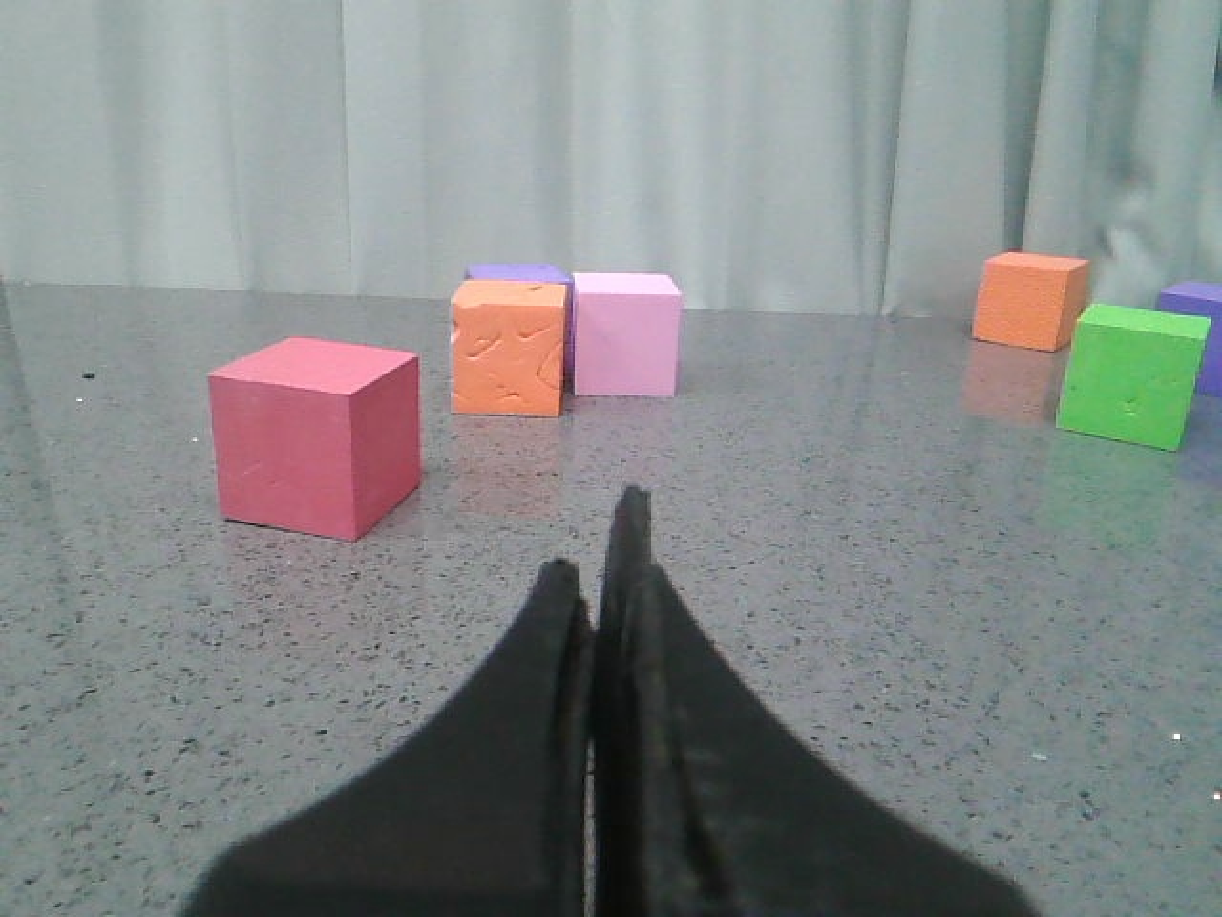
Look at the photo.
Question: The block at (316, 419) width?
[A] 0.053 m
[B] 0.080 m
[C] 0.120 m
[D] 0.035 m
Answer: B

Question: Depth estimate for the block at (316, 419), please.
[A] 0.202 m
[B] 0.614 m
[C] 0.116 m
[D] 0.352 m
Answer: D

